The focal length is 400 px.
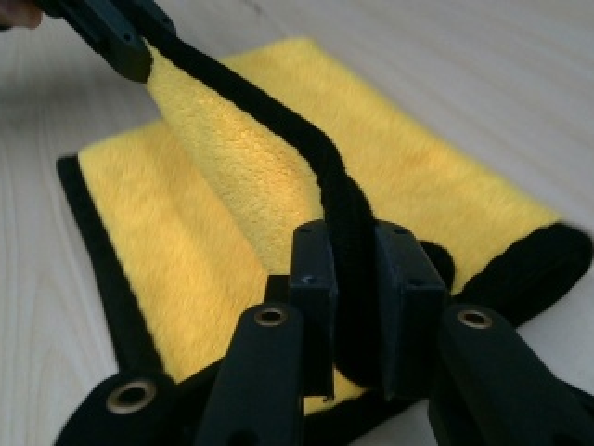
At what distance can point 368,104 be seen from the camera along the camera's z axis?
0.206m

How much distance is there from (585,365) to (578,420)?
0.341 feet

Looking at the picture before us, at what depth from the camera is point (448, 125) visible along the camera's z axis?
203 millimetres

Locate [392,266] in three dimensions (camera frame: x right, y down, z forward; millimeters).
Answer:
(18, 8, 77)

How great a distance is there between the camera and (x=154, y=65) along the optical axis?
182 millimetres

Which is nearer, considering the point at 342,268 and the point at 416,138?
the point at 342,268

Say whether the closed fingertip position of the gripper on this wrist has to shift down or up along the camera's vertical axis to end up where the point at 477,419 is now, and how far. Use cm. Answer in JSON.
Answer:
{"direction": "down", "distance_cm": 1.8}

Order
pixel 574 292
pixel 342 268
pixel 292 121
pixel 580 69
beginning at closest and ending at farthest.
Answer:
pixel 342 268 → pixel 292 121 → pixel 574 292 → pixel 580 69

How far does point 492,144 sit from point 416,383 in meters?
0.154

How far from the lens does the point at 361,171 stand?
17.8 cm

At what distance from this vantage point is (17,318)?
6.90 inches

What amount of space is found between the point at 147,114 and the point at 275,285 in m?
0.210

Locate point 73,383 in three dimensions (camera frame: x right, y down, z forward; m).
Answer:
(-0.084, 0.060, 0.153)

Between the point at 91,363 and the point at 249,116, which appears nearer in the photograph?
the point at 249,116

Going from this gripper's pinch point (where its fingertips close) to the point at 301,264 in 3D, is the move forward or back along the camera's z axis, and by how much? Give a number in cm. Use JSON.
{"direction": "back", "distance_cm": 3.3}

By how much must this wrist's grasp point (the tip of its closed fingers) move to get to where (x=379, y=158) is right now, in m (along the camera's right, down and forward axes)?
(0.025, -0.035, 0.068)

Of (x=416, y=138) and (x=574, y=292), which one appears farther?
(x=416, y=138)

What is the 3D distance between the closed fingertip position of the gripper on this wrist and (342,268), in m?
0.024

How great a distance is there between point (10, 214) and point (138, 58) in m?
0.114

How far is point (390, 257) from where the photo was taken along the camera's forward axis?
0.263ft

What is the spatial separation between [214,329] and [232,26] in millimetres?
253

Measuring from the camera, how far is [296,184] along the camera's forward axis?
0.361 ft

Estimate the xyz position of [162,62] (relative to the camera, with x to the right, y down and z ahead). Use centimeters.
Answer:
(-5.8, -7.0, 17.6)

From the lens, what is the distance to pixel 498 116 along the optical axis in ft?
0.659

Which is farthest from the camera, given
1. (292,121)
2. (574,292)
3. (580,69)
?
(580,69)

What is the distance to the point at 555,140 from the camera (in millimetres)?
185

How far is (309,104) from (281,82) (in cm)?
3.1
